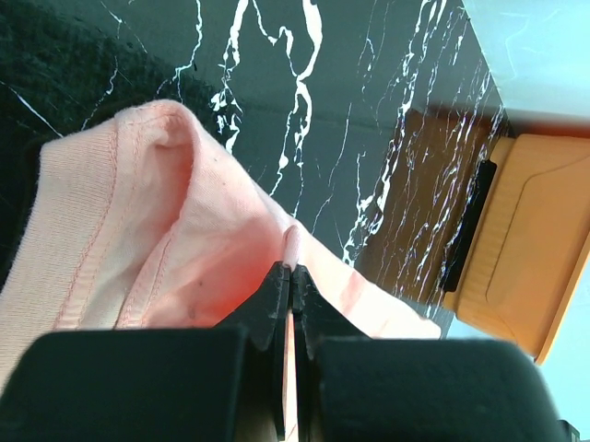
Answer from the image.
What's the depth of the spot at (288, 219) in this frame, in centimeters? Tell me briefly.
The spot at (288, 219) sits 18.8 cm from the camera.

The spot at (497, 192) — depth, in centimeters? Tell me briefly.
The spot at (497, 192) is at a depth of 58.2 cm.

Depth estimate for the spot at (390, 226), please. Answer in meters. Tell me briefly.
The range from the camera to the spot at (390, 226) is 0.338 m.

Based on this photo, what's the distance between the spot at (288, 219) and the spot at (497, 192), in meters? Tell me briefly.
Taking depth into account, the spot at (288, 219) and the spot at (497, 192) are 0.518 m apart.

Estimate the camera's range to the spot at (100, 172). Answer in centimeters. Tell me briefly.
The camera is separated from the spot at (100, 172) by 11.4 cm.

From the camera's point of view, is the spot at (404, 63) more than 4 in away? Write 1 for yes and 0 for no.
1

